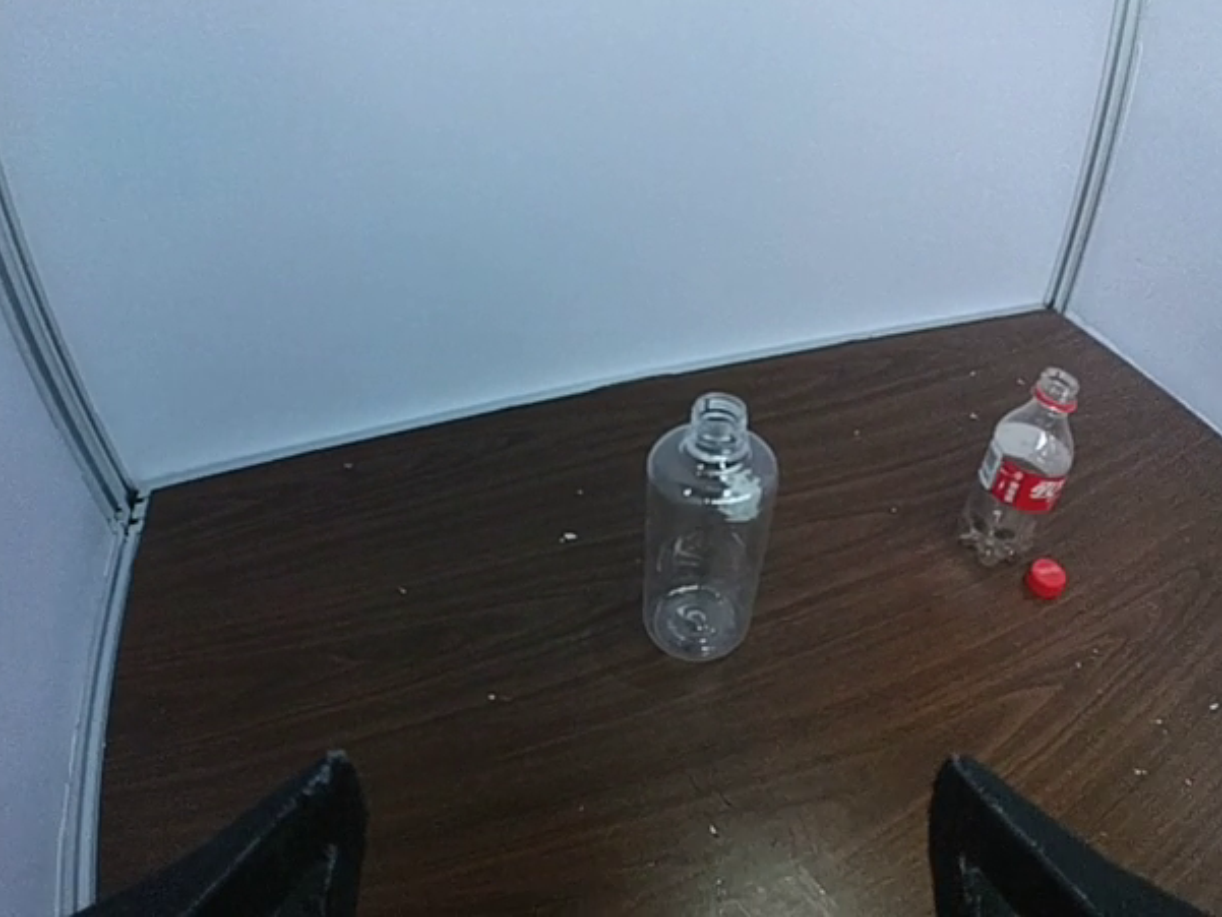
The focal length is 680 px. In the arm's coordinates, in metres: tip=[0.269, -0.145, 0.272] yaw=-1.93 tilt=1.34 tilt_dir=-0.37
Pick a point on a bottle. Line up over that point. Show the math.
Bottle: at (714, 474)
Spot straight below the gripper: below the image
Gap right in the image ~ 0.036 m
Gap up in the image ~ 0.214 m
Image right, in the arm's axes = (cos(yaw), sin(yaw)) = (cos(-1.93), sin(-1.93)) = (-0.352, -0.936)
Image up, in the arm's axes = (-sin(yaw), cos(yaw)) = (0.936, -0.352)
Move = gap right * image right + gap up * image up = 0.036 * (-0.352, -0.936) + 0.214 * (0.936, -0.352) = (0.188, -0.109) m
Goal = tip + move = (0.269, -0.145) + (0.188, -0.109) = (0.457, -0.254) m
Length of the move = sqrt(0.188**2 + (-0.109)**2) = 0.217 m
Lined up to begin with (within 0.02 m)? 0.217 >= 0.02, so no
